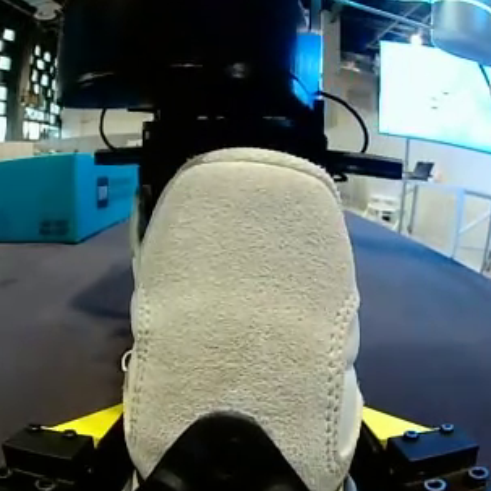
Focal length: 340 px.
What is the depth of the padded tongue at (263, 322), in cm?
9.3
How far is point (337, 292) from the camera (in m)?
0.089
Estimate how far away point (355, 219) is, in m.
0.916
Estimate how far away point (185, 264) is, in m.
0.089
